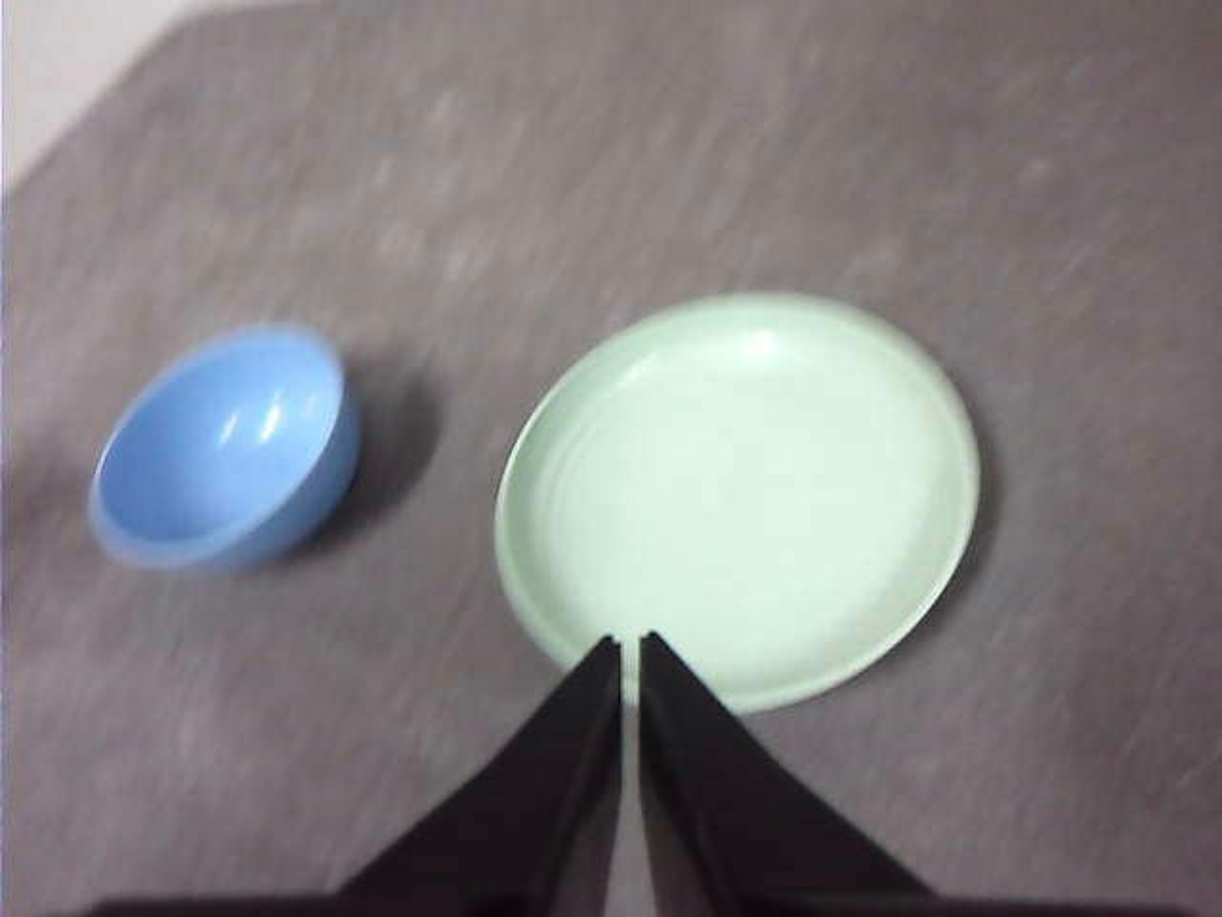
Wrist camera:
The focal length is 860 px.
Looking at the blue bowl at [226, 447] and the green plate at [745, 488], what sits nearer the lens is the green plate.
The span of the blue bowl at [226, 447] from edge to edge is 13 cm.
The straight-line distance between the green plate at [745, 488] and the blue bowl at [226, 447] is 29 cm.
